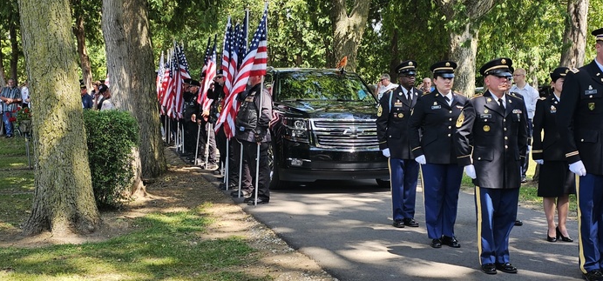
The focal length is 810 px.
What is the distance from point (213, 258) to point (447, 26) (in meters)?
7.66

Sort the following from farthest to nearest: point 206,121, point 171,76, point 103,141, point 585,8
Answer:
point 171,76
point 206,121
point 585,8
point 103,141

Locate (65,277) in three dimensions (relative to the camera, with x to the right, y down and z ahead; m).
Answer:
(-2.15, 1.25, 7.38)

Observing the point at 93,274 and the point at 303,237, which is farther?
the point at 303,237

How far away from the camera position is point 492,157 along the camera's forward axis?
7.38m

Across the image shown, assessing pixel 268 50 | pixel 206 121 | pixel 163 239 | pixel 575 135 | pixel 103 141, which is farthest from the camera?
pixel 268 50

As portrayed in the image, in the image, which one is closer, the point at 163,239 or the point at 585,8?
the point at 163,239

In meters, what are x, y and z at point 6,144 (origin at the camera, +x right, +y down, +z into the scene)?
(-9.12, 0.13, 24.99)

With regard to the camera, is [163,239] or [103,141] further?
[103,141]

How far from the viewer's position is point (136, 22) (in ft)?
47.3

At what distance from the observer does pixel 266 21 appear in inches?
481

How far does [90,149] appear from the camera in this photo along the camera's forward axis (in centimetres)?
1084

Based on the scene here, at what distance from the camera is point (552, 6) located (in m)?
14.4

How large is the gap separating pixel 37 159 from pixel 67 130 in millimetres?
476

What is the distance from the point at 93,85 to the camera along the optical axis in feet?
104

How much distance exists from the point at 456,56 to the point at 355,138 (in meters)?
8.03

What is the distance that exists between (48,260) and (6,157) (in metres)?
13.6

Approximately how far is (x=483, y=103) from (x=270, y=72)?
25.3ft

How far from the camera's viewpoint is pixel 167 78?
24.4m

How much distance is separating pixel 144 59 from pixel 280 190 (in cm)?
352

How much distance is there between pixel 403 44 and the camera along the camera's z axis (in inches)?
1343

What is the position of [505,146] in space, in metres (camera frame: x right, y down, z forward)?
(1.86, 0.06, 7.43)

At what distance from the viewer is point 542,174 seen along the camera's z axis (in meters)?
8.84
